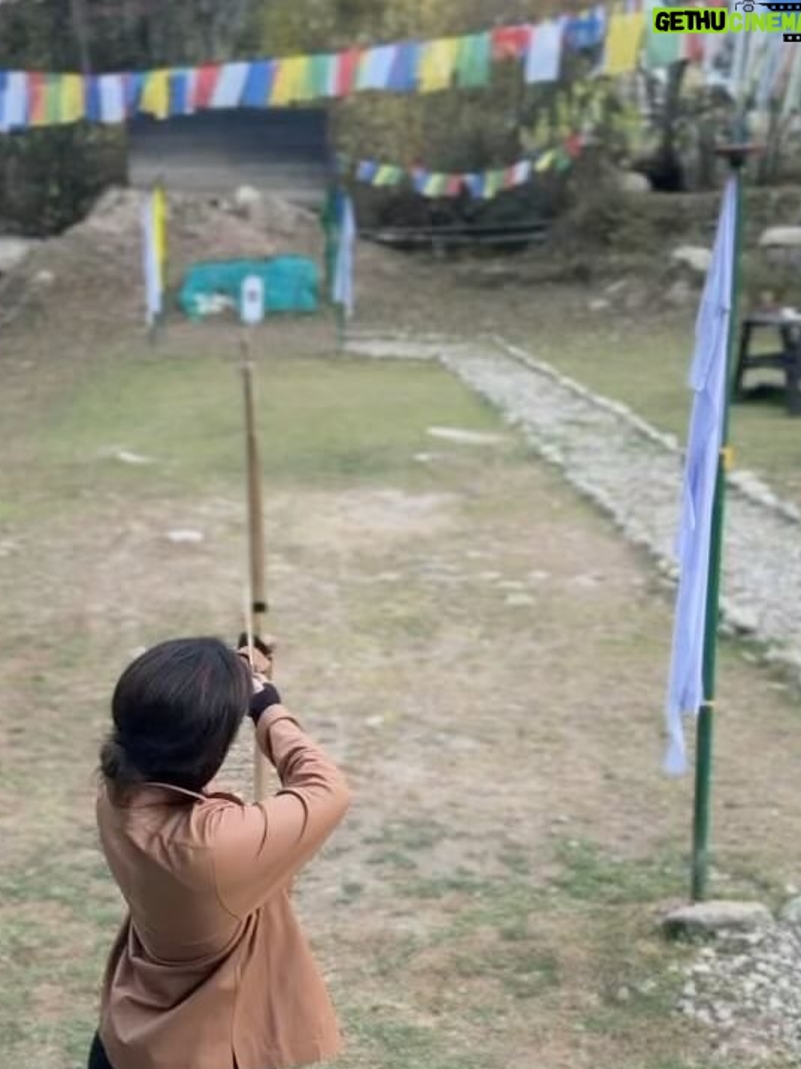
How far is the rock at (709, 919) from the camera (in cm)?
362.1
